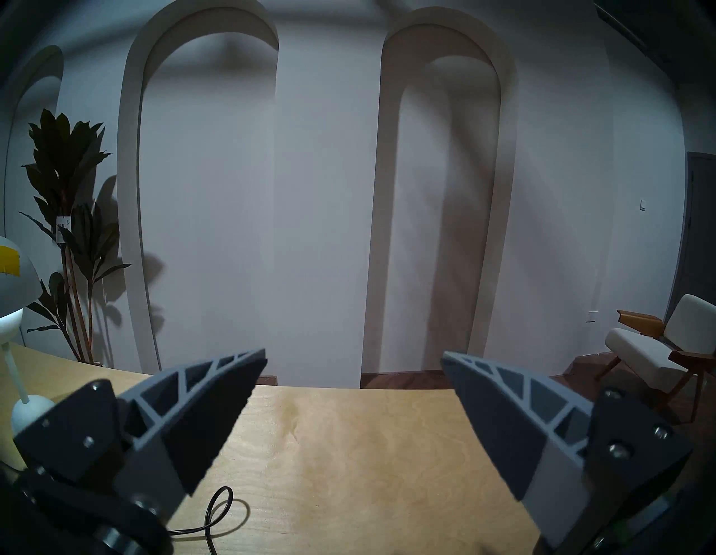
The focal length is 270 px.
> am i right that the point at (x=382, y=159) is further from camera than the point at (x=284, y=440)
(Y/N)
Y.
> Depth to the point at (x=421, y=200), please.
Approx. 1.63m.
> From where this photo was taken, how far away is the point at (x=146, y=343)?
Approx. 1.50m.
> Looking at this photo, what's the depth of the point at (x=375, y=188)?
Approx. 1.58m.
